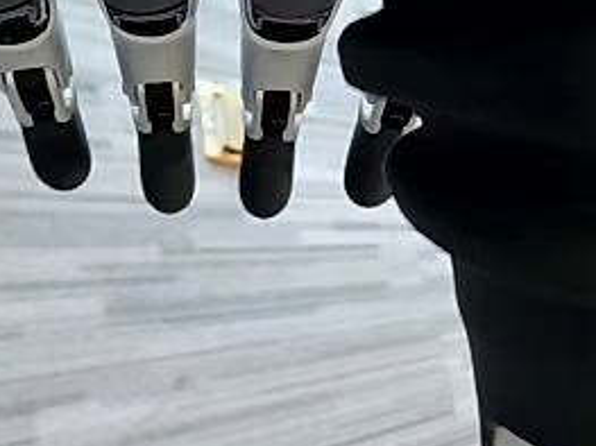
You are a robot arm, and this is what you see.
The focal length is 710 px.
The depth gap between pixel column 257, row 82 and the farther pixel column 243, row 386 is 671 mm.
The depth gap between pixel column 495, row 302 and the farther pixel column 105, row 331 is 659 mm.
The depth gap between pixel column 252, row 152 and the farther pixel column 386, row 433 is 800 mm.
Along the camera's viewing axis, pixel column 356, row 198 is 164 mm out.
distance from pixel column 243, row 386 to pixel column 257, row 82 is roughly 709 mm
